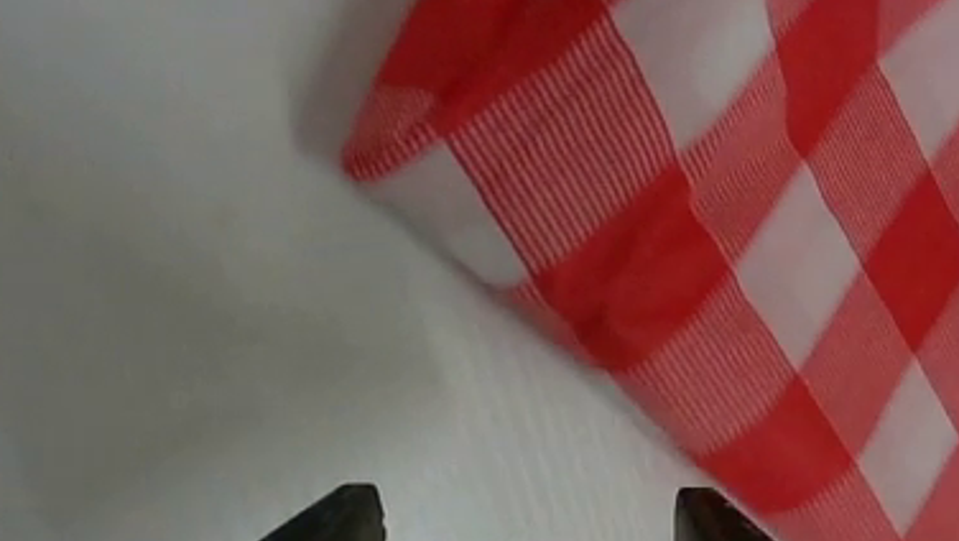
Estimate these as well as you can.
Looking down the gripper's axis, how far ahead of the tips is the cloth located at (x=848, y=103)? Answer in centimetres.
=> Looks like 9.3 centimetres.
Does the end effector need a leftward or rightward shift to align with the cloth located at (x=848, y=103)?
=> Right, as far as I can tell.
